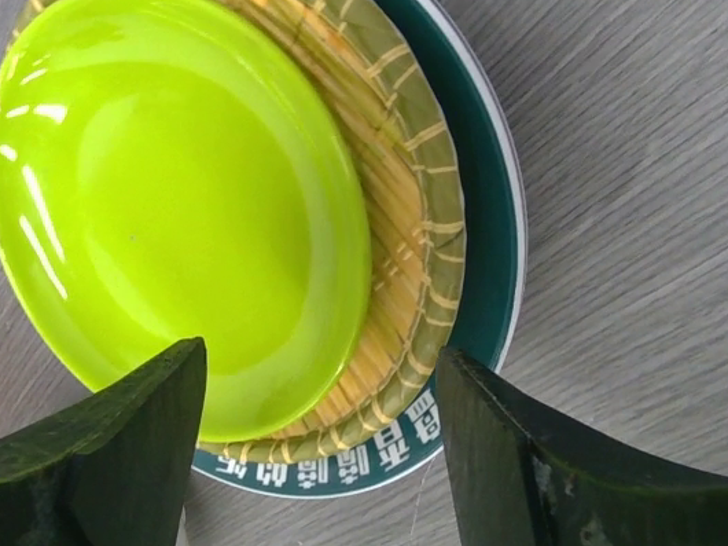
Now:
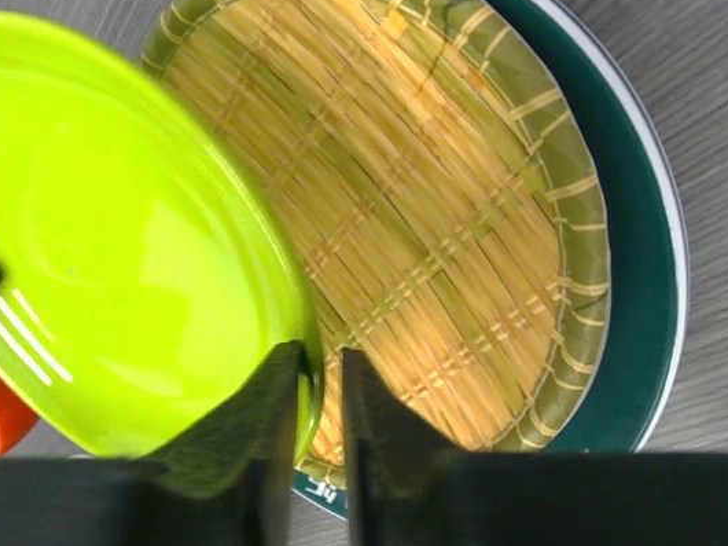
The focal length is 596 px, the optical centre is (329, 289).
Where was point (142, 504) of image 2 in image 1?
on the gripper
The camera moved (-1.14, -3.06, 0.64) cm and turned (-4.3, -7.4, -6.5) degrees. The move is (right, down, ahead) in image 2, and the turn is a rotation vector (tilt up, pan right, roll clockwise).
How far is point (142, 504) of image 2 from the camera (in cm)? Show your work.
Same point in image 1: it moves with the camera, so can't triangulate
Depth ~ 3.7 cm
